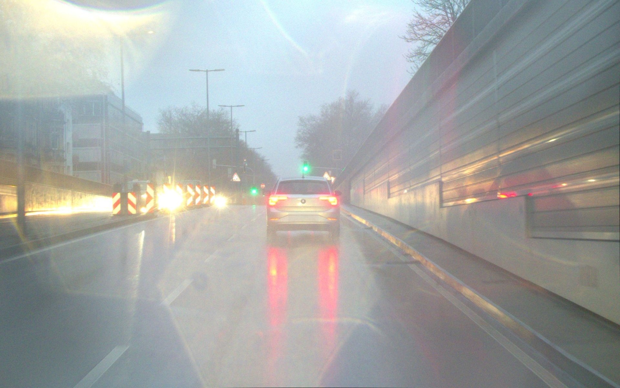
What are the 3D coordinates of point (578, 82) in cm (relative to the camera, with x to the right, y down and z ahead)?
(265, -104, 1084)

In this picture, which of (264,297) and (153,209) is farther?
(153,209)

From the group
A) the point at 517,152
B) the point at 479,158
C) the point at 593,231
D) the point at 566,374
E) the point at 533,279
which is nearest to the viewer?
the point at 566,374

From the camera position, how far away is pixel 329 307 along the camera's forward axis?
2436 cm

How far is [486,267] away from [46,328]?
26.0 feet

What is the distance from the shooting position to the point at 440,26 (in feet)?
229

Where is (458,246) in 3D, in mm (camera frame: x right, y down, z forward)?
(2699, 1003, 19866)

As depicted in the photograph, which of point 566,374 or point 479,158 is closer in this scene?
point 566,374

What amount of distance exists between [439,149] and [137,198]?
16.3 meters

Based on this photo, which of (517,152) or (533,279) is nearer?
(533,279)

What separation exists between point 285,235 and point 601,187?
48.3 ft

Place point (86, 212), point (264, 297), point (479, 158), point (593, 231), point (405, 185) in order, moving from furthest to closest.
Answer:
point (86, 212), point (405, 185), point (264, 297), point (479, 158), point (593, 231)

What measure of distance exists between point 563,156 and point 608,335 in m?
2.59

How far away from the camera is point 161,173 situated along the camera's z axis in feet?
127

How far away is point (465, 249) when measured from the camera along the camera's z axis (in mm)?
18925

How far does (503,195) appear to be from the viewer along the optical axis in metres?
15.3

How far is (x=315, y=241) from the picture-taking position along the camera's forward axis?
24.4 metres

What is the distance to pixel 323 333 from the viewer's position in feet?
79.7

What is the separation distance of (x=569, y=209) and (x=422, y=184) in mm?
14981

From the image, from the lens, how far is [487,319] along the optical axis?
11.3m

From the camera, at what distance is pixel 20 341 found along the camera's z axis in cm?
981

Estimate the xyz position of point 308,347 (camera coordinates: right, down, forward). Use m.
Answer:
(0.01, 3.42, 24.31)

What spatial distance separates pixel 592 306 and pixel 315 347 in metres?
14.5
